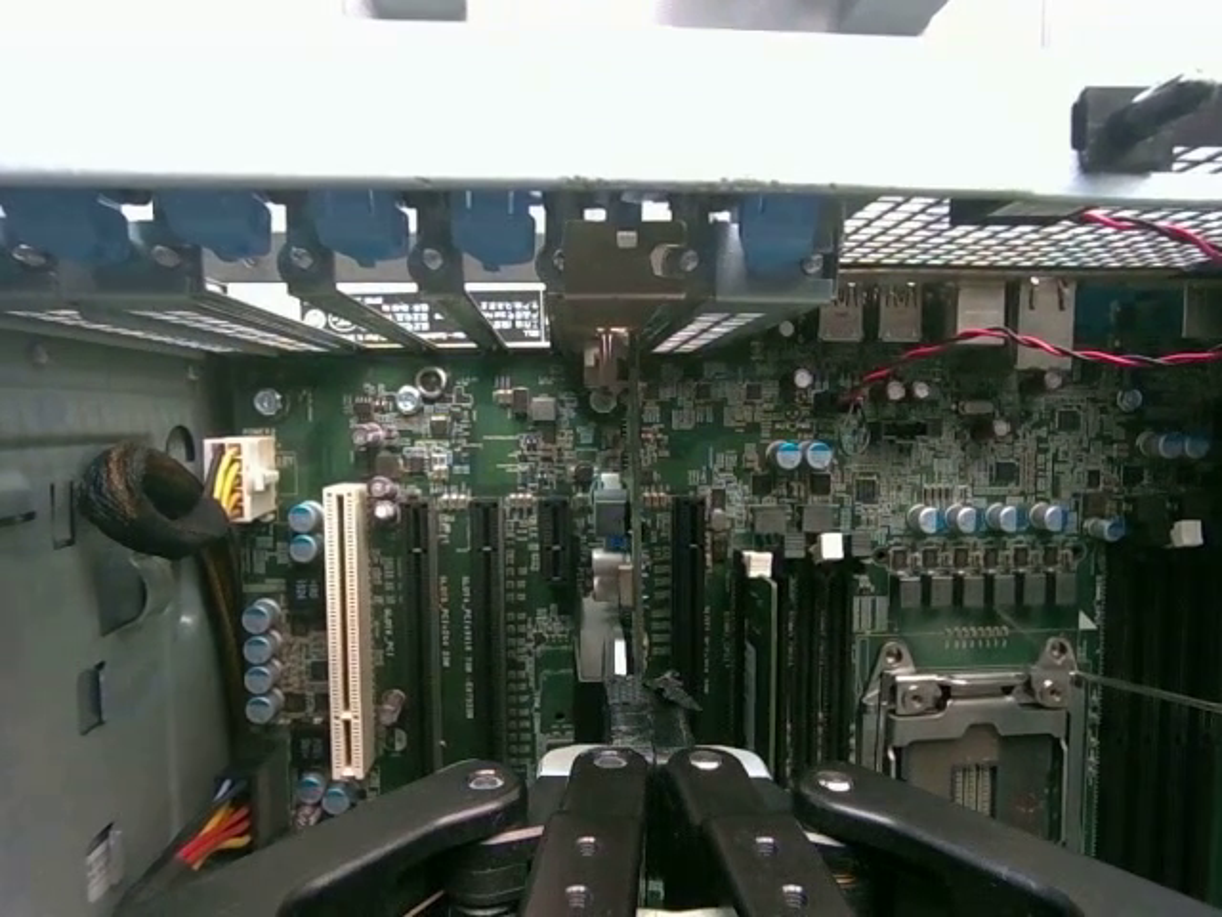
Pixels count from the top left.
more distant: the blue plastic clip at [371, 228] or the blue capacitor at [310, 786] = blue capacitor
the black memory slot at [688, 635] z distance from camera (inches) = 9.1
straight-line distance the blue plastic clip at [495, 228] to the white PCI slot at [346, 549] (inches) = 5.4
